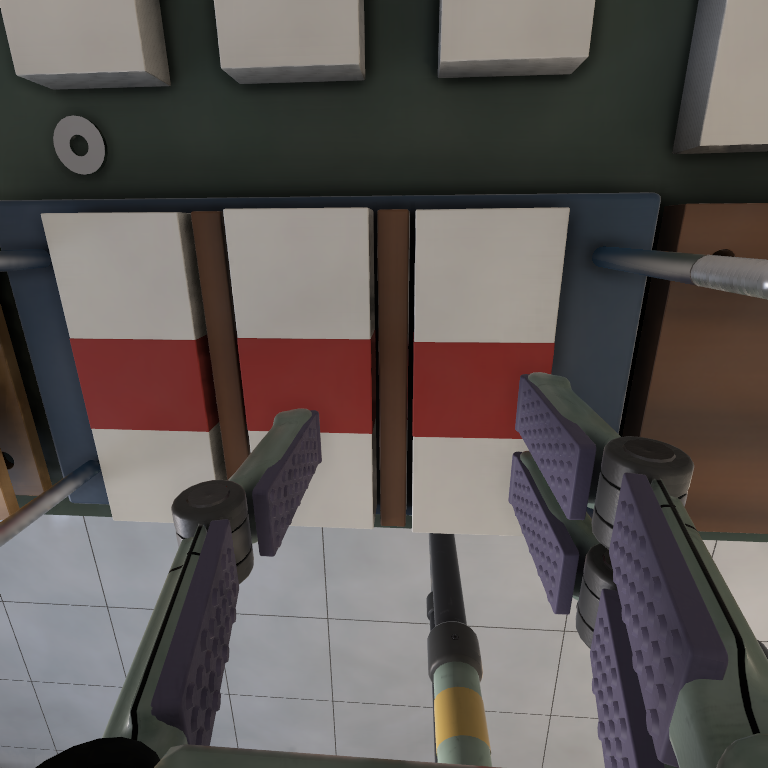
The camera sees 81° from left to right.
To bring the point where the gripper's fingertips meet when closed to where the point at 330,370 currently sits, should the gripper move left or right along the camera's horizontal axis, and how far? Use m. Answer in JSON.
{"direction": "left", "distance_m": 0.031}

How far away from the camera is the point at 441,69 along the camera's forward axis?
0.176m

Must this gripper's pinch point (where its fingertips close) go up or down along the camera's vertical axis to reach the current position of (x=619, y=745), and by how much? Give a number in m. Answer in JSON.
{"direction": "down", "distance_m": 0.031}

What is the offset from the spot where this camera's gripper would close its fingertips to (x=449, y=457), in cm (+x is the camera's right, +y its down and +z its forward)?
(1.9, 0.9, 6.4)

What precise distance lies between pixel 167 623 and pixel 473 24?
8.04 inches

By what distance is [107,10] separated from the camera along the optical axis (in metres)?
0.170

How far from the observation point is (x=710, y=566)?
0.062m

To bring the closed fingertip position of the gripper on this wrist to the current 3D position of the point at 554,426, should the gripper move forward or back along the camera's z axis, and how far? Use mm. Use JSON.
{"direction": "back", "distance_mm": 24}

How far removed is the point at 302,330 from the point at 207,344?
0.153ft

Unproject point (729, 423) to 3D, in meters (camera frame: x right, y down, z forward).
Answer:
(0.153, 0.017, 0.197)

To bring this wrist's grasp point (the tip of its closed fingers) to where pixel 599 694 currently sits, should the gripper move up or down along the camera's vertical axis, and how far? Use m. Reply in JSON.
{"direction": "down", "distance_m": 0.033}

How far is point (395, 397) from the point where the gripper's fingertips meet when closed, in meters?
0.063

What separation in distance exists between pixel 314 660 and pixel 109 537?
728 millimetres

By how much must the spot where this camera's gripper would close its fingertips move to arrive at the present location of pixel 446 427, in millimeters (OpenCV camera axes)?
(17, -4, 60)

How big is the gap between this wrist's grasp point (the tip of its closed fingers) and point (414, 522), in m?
0.087

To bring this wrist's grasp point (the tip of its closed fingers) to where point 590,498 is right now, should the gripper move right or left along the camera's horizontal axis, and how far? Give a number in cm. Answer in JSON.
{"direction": "right", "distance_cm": 3.7}

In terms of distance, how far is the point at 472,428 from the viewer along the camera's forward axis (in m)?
0.187

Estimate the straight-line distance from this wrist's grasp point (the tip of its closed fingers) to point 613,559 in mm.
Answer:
58

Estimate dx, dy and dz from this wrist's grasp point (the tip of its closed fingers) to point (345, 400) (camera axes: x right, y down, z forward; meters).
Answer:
(-0.025, -0.016, 0.059)

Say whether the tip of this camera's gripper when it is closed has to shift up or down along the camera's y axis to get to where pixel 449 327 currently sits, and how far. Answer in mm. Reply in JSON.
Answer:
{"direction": "up", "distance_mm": 45}
